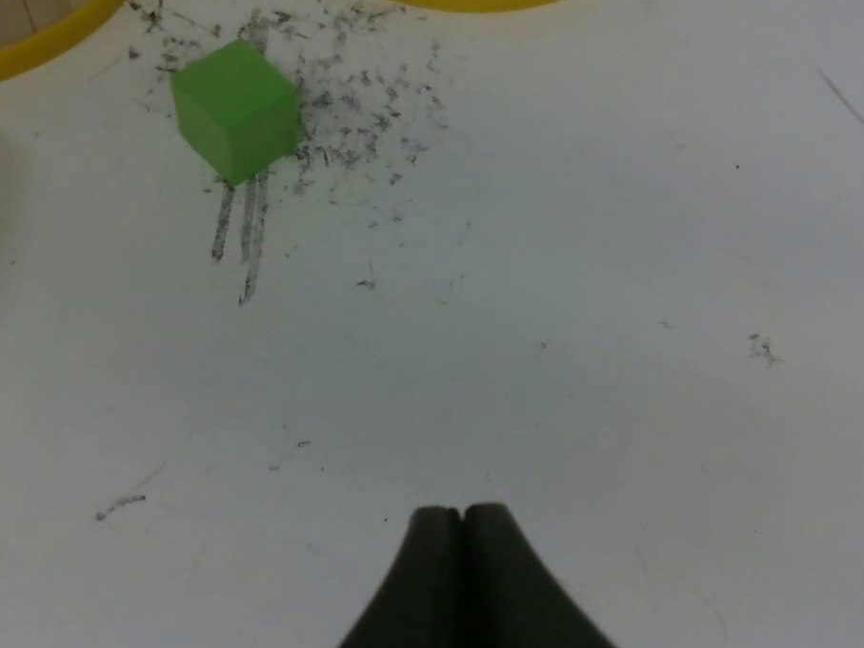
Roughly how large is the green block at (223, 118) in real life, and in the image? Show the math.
Actual size ≈ 4.8 cm
Edge pixels: (188, 141), (286, 78)
Size in pixels = sqrt((286 - 188)^2 + (141 - 78)^2) = 117 px
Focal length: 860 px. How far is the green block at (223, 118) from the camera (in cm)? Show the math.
Distance = focal length * actual size / size in pixels = 860 * 4.8 / 117 = 35.3 cm
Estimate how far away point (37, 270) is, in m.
0.318
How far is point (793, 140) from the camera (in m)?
0.399
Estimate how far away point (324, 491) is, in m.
0.296
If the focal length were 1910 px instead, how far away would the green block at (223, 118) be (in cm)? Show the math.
Distance = focal length * actual size / size in pixels = 1910 * 4.8 / 117 = 78.4 cm
